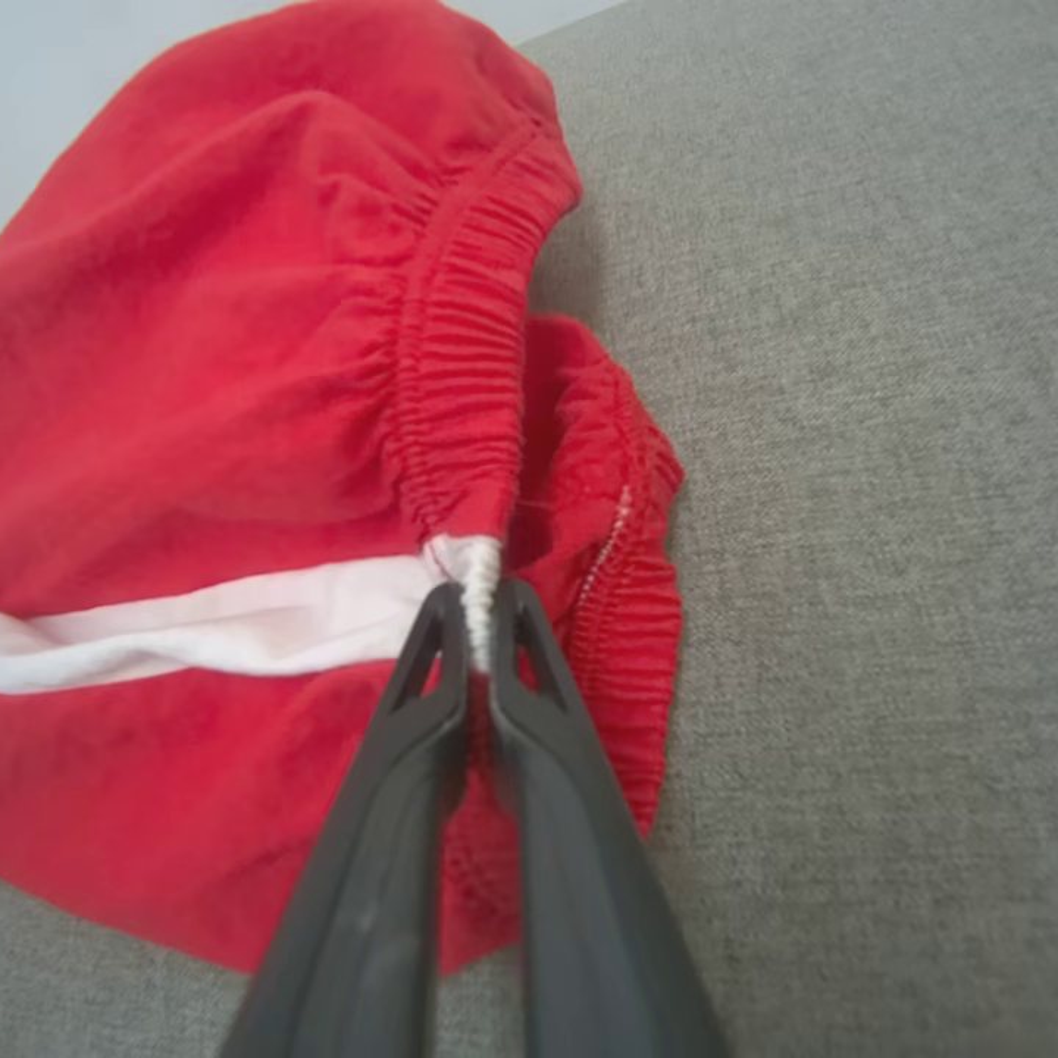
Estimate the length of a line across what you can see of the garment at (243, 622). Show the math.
True size ≈ 18.0 cm
Opposite edges: (40, 899), (575, 172)
Size in pixels = sqrt((575 - 40)^2 + (899 - 172)^2) = 903 px
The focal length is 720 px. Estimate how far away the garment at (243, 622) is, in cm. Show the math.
Distance = focal length * true size / size in pixels = 720 * 18.0 / 903 = 14.4 cm
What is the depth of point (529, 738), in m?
0.074
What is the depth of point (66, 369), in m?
0.162
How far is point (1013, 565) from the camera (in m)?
0.104
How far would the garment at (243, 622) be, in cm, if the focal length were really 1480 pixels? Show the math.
Distance = focal length * true size / size in pixels = 1480 * 18.0 / 903 = 29.5 cm
